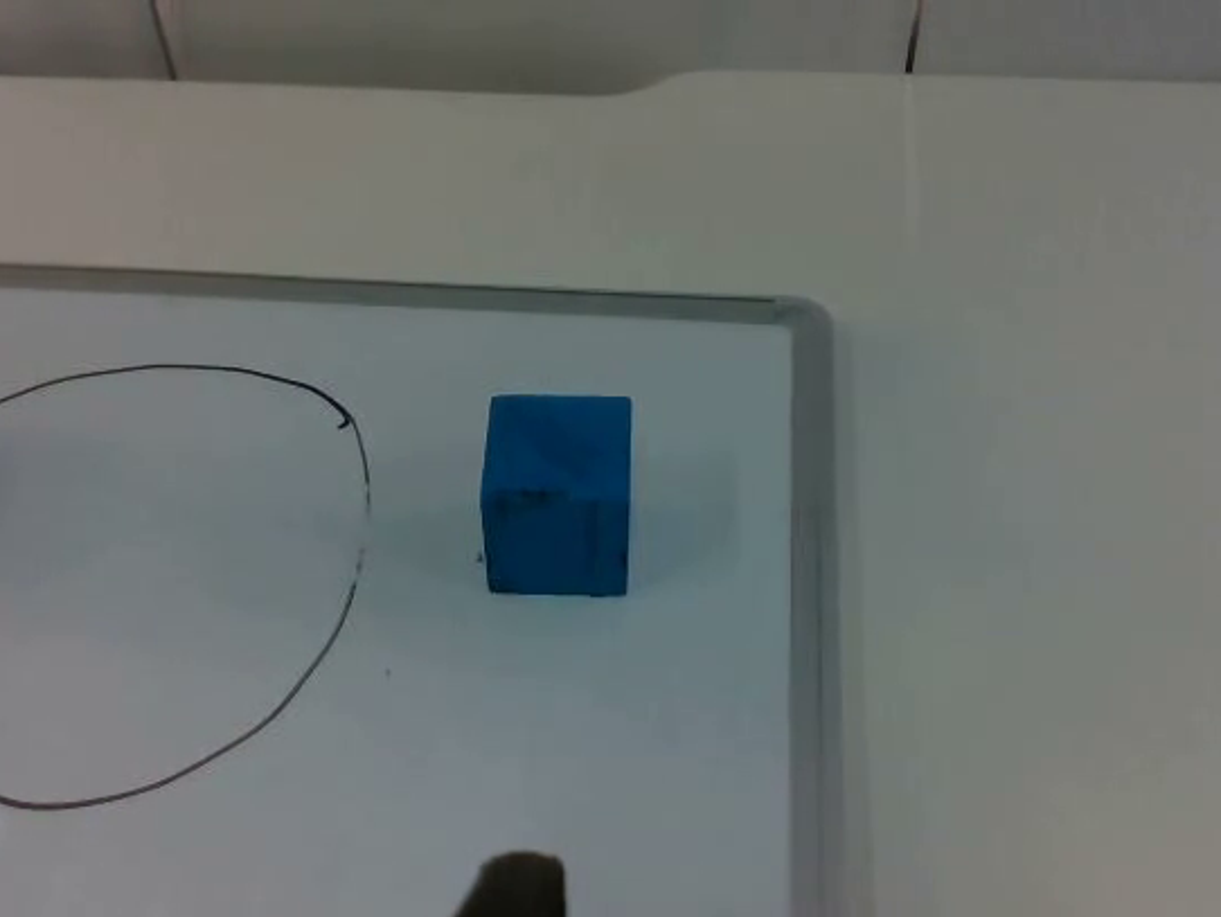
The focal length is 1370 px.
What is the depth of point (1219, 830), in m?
0.415
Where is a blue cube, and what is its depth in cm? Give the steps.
Pixel: (559, 451)
Edges: (552, 592), (558, 396)
Span in the image = √((558 − 552)² + (592 − 396)²) = 196 px
Actual span ≈ 6.7 cm
Depth = focal length × actual span ÷ span in the image = 1370 × 6.7 ÷ 196 = 46.8 cm
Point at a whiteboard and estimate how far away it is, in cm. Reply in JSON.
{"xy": [134, 546], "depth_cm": 49.3}
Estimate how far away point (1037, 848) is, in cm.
41.1
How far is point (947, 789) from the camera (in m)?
0.424
